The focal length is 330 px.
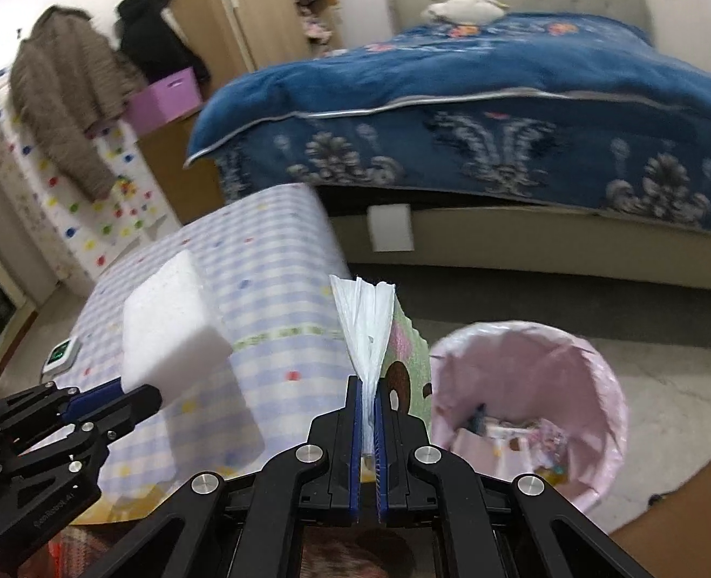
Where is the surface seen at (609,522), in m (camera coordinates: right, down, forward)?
(0.441, 0.400, 0.340)

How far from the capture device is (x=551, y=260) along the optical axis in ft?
1.941

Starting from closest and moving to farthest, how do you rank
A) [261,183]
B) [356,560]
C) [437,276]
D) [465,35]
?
[356,560] → [261,183] → [437,276] → [465,35]

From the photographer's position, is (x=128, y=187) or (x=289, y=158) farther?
(x=128, y=187)

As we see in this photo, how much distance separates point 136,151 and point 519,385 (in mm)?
1936

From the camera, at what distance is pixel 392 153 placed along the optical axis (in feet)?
1.754

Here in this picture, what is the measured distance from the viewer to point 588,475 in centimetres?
25.5

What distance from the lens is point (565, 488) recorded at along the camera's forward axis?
11.74 inches

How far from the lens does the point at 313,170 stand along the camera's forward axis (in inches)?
24.49

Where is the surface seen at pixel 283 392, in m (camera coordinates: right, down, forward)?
(-0.054, 0.076, 0.235)

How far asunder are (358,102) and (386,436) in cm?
51.7

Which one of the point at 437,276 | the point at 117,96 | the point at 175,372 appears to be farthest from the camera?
the point at 117,96

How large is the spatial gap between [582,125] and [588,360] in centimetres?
33.6

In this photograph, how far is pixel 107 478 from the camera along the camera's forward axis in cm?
20.1

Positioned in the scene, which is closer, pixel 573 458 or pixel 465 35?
pixel 573 458

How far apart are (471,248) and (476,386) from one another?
0.311 metres

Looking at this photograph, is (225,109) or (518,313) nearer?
(225,109)

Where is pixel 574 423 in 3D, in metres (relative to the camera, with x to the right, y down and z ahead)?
(0.294, 0.177, 0.351)

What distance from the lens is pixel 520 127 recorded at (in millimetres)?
413

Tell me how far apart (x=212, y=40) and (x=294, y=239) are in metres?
1.580

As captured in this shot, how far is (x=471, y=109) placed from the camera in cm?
42.5

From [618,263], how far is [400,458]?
0.697 metres

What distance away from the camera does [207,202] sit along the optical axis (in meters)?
1.541
